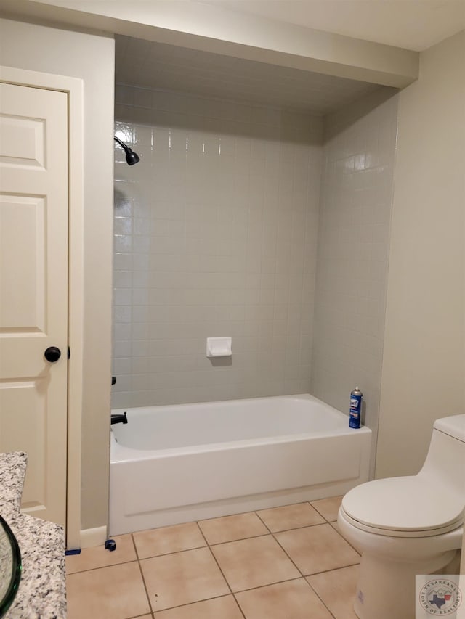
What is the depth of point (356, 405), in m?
2.764
